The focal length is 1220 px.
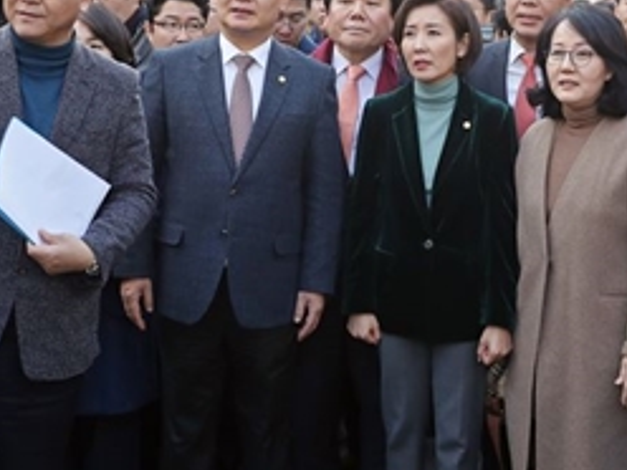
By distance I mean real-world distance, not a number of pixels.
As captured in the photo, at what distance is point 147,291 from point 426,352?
94 cm

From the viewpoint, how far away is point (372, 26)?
15.3 feet

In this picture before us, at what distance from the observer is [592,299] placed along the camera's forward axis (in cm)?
388

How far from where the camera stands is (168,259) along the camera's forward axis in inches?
160

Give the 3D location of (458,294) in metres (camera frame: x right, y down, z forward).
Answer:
(0.46, 0.19, 3.99)

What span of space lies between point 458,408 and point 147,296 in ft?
3.52

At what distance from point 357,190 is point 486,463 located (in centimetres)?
128

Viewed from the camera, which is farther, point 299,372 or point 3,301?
point 299,372

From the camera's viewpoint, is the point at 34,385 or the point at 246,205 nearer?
the point at 34,385

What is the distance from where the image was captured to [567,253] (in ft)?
12.7

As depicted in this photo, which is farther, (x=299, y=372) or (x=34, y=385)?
(x=299, y=372)

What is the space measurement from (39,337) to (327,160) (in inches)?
50.5

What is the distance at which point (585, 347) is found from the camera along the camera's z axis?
153 inches

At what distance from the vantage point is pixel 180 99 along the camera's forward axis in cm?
409

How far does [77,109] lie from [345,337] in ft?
5.21

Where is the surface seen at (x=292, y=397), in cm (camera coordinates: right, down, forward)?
(-8, 57, 439)

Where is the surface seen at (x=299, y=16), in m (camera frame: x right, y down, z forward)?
(-0.07, -1.14, 6.31)

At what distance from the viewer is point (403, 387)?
4.11m

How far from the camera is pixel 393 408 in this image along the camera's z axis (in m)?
4.15

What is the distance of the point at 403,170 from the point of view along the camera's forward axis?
4.04 m

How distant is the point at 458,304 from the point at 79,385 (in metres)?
1.23
